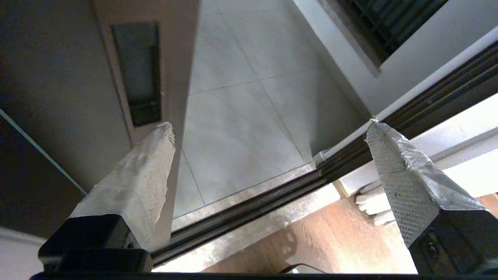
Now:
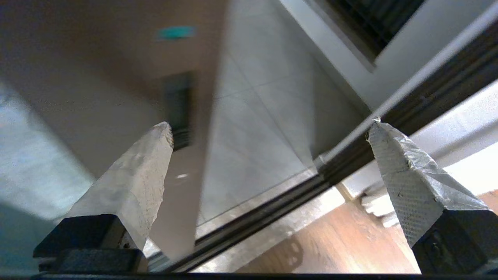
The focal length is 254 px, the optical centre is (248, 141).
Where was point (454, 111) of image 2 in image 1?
[457, 117]
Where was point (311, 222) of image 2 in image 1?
[307, 214]
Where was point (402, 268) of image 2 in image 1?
[388, 263]
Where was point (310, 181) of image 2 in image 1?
[309, 175]
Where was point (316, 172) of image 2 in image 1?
[314, 168]
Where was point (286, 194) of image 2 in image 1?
[284, 186]
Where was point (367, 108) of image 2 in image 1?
[366, 110]
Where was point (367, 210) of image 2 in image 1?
[360, 208]
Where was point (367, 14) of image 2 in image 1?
[377, 20]
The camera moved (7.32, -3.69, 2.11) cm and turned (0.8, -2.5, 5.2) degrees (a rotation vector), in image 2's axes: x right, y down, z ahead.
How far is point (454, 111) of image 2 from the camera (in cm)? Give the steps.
In image 1: (457, 117)
Lens distortion: small
Without the rotation = (457, 117) rotated by (-0.8, 2.5, -5.2) degrees = (473, 100)
Parallax in x = 473 − 454 = 19 px
Pixels from centre = 473 − 248 = 225 px
Depth = (focal length × move right − pixels from centre × move ahead) ÷ parallax = (254 × 7.32 − 225 × 2.11) ÷ 19 = (1859.28 − 474.75) ÷ 19 = 1384.53 ÷ 19 = 72.9 cm
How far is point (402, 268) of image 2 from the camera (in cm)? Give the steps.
In image 1: (388, 263)
Lens distortion: small
Without the rotation = (388, 263) rotated by (-0.8, 2.5, -5.2) degrees = (415, 257)
Parallax in x = 415 − 402 = 13 px
Pixels from centre = 415 − 248 = 167 px
Depth = (focal length × move right − pixels from centre × move ahead) ÷ parallax = (254 × 7.32 − 167 × 2.11) ÷ 13 = (1859.28 − 352.37) ÷ 13 = 1506.91 ÷ 13 = 115.9 cm
